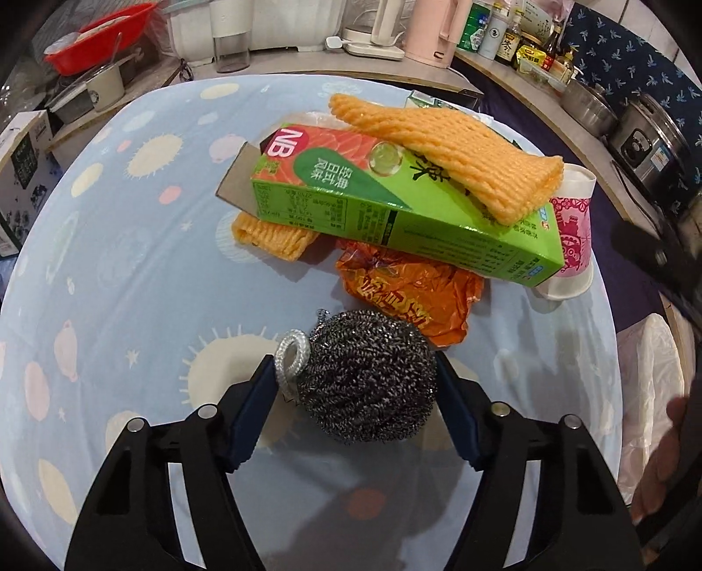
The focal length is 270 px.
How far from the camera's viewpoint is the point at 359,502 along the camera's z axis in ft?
0.34

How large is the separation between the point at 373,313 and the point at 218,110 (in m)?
0.28

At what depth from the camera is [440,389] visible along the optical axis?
0.10 metres

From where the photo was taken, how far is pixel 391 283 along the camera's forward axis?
0.13 m

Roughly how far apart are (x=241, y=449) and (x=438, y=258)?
0.11m

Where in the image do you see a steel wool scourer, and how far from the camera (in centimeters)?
[369, 378], 9.1 centimeters

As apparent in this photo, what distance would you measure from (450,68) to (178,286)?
0.79 meters

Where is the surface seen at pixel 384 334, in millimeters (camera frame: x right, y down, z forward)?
(12, 18, 99)

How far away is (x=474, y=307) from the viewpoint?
6.47 inches

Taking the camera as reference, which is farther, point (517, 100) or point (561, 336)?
point (517, 100)

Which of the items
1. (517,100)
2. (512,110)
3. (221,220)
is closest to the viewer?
(221,220)

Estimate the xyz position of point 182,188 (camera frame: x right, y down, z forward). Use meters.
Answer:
(-0.133, -0.076, 0.172)

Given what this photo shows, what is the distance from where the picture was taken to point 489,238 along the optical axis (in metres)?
0.10

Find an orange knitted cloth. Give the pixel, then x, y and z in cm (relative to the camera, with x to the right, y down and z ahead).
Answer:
[461,154], at (4.4, -5.3, 9.4)

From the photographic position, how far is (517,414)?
6.7 centimetres

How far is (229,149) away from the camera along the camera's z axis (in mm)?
196

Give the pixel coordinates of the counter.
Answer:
(157, 82)

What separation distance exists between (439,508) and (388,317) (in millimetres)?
116

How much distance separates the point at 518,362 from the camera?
152mm

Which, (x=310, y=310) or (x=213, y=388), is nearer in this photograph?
(x=213, y=388)

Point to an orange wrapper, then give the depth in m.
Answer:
[408, 290], 0.127 m
